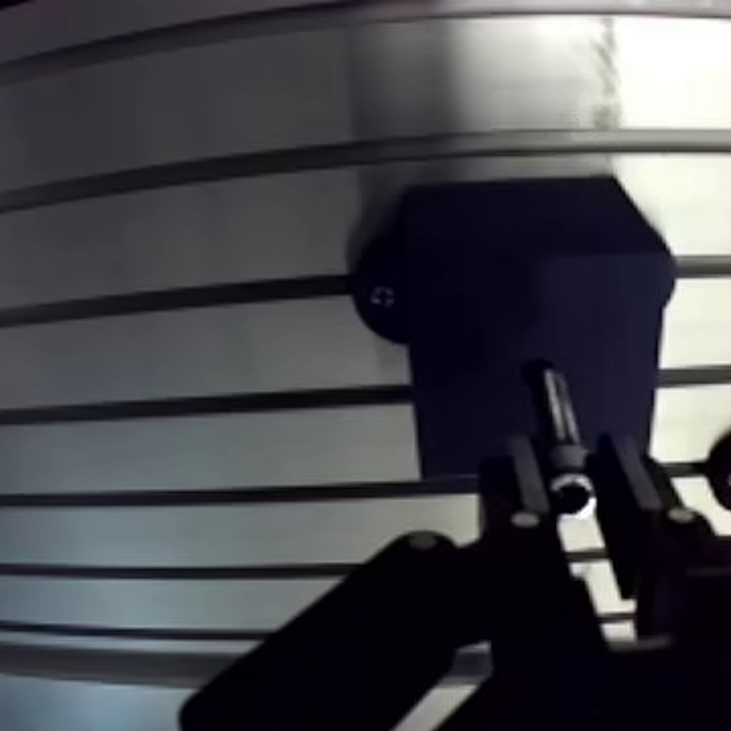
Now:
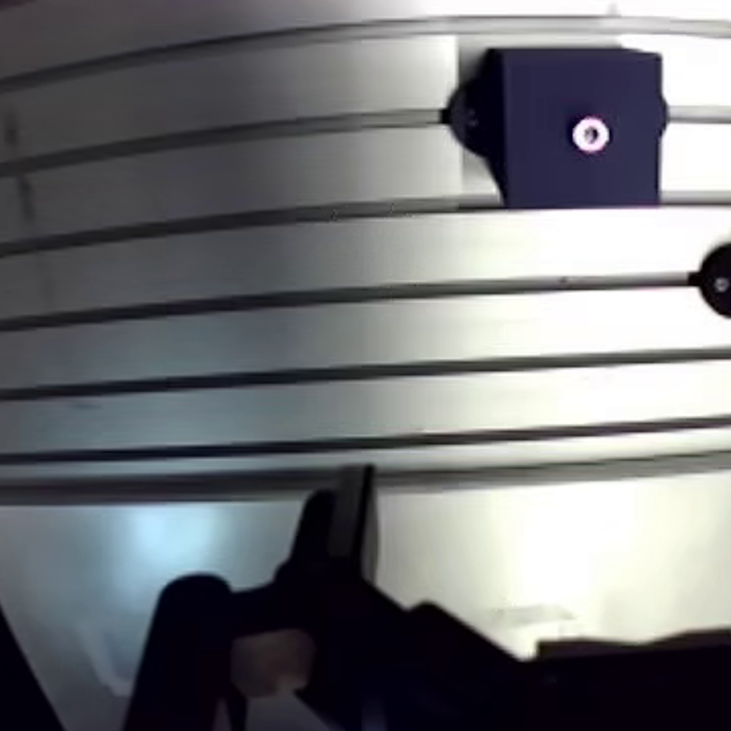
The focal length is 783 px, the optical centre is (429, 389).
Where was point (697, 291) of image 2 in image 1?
[703, 482]
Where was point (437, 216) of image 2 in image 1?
[347, 409]
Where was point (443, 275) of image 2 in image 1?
[366, 475]
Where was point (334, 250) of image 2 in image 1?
[223, 448]
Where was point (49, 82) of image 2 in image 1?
out of view
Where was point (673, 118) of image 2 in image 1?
[682, 273]
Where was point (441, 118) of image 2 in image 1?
[343, 287]
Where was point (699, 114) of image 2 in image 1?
[718, 264]
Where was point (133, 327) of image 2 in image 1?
[10, 516]
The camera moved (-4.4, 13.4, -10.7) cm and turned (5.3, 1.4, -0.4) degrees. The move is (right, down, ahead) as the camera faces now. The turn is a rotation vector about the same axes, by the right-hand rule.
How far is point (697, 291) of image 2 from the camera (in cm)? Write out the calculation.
Match in image 1: (703, 482)
Lens distortion: too large to triangulate
Depth by eye ≈ 44.8 cm
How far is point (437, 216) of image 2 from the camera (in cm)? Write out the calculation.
Match in image 1: (347, 409)
Lens distortion: small
Without the rotation = (347, 409) rotated by (-5.3, -1.4, 0.4) degrees = (327, 481)
Parallax in y = 481 - 216 = 265 px
Pixels from centre = 481 - 389 = 92 px
Depth = (focal length * move down - pixels from centre * move ahead) / parallax = (783 * 13.4 - 92 * (-10.7)) / 265 = (10492.2 - (-984.4)) / 265 = 11476.6 / 265 = 43.3 cm
